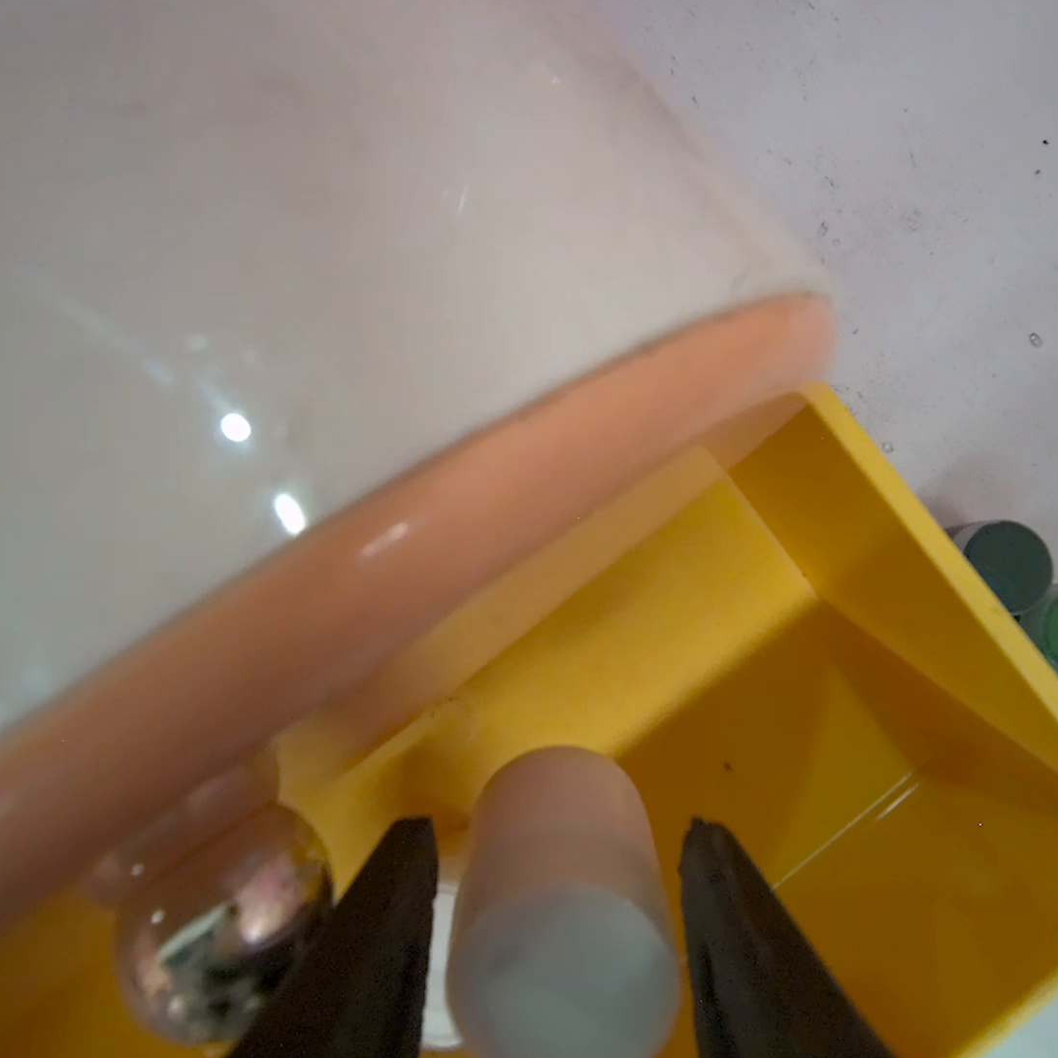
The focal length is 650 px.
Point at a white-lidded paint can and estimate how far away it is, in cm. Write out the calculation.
Pixel: (559, 968)
Opposite edges: (456, 915), (670, 915)
Size in the image = 670 - 456 = 214 px
Physical size: about 2.7 cm
Distance from the camera = focal length * physical size / size in the image = 650 * 2.7 / 214 = 8.2 cm
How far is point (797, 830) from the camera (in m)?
0.174
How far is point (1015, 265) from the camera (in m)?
0.286
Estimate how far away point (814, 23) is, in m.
0.308
